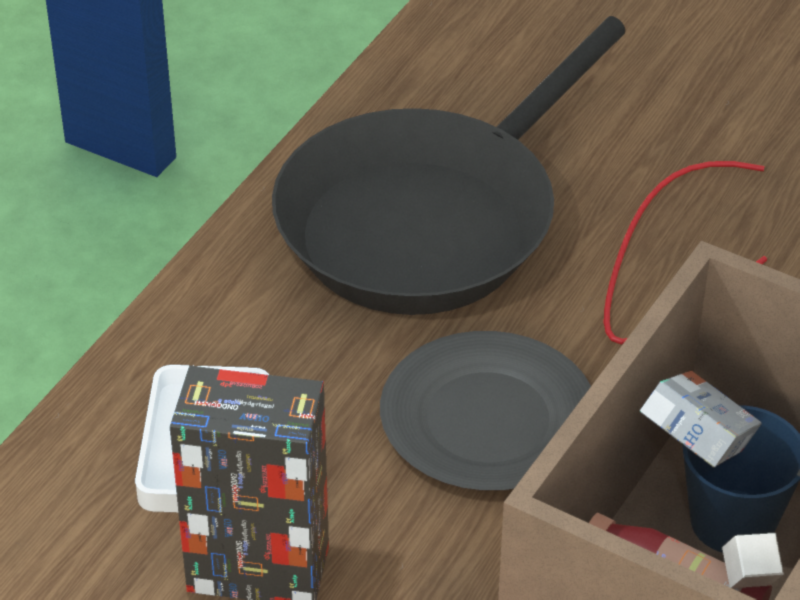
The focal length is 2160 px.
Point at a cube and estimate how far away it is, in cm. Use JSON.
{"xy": [752, 560], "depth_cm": 143.5}
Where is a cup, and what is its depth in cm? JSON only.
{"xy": [744, 475], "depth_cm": 164.2}
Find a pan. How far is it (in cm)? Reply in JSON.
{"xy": [424, 198], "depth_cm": 189.5}
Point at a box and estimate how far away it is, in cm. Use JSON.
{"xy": [700, 417], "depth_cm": 150.6}
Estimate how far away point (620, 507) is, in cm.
164.4
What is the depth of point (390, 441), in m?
1.676
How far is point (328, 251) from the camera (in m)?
1.846
